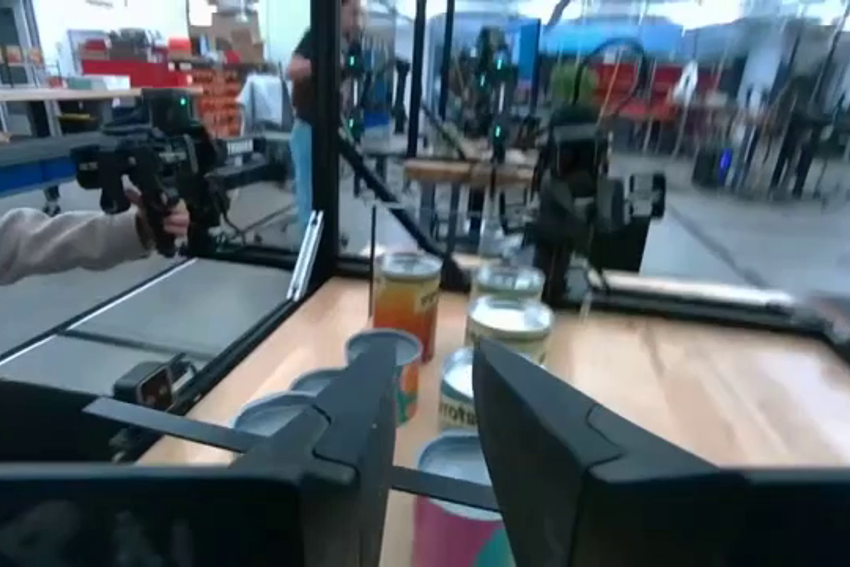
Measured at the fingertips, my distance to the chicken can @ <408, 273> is 36.8 cm.
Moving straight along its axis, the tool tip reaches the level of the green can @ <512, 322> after 25.8 cm.
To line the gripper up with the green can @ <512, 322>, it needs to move 8.0 cm to the right.
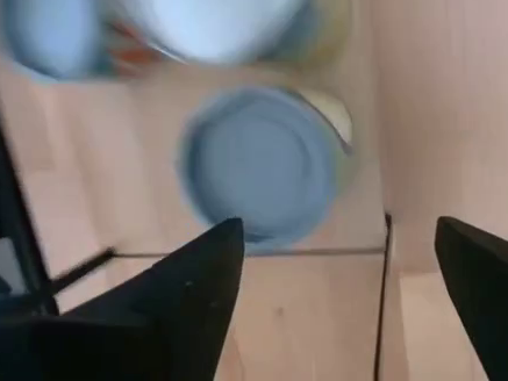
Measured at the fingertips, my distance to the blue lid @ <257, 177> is 5.3 cm.
